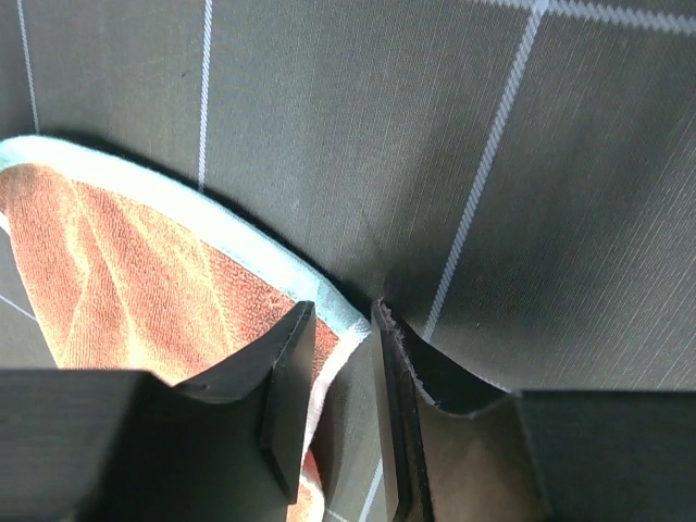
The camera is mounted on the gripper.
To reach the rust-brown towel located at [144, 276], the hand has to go left.
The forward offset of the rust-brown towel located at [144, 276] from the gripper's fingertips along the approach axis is 4 cm.
